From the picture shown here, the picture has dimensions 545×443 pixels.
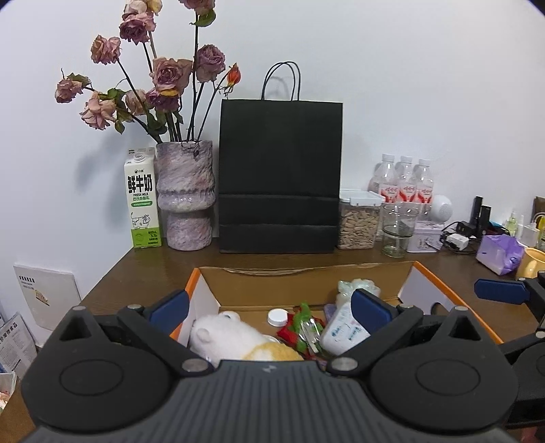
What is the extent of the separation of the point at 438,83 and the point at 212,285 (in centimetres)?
79.7

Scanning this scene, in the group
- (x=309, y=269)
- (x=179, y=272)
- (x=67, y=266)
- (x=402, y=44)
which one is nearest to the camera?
(x=309, y=269)

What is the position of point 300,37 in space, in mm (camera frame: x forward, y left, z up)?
(510, -78, 480)

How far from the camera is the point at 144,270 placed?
18.18 inches

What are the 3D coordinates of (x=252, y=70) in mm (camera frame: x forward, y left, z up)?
(538, 44, 385)

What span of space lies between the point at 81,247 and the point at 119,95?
1.712ft

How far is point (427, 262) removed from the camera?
0.506m

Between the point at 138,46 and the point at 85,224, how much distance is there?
1.808 ft

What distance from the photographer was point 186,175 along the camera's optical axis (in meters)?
0.493

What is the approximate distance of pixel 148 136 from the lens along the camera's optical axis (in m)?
0.578

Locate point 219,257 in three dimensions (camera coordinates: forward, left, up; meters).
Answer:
(0.535, 0.109, -0.064)

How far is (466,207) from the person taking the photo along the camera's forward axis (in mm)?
670

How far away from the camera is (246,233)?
0.545m

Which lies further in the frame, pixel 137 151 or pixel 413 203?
pixel 413 203

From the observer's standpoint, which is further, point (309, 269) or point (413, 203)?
point (413, 203)

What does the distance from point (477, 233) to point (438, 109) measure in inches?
16.75

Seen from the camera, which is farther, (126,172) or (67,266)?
(67,266)

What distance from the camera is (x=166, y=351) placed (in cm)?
6.5

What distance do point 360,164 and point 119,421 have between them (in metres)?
0.679

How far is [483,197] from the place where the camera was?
0.660 m

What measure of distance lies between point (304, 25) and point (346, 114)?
0.269 meters

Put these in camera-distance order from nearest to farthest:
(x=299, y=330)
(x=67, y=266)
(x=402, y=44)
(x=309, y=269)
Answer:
(x=299, y=330)
(x=309, y=269)
(x=402, y=44)
(x=67, y=266)

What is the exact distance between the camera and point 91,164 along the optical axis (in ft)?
1.926
